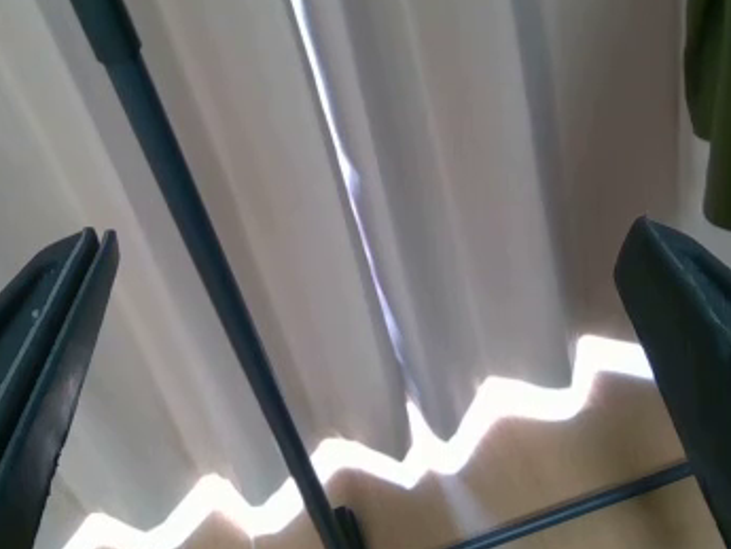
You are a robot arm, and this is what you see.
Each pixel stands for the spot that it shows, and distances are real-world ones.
Distance between point (467, 140) and point (435, 221) please
No need to be exact. Don't use digits.
ten centimetres
Estimate the extra distance from the camera to point (202, 319) compared with point (702, 363). No need to be exact. Don't use digits.
sixty-five centimetres
Let me know the depth of point (244, 401). No need to be exact. Don't use digits.
eighty-eight centimetres
Less than 37 centimetres between the lens and point (467, 140)? Reply YES or NO.
NO
Who's closer to the camera, point (435, 221) or point (208, 452)?
point (435, 221)
What distance separates point (562, 181) from the camera? No need to be exact. Don't use digits.
eighty-three centimetres
Report the point-to-point distance between point (244, 401) and point (208, 452). No need to be exact. Don't use digits.
twelve centimetres
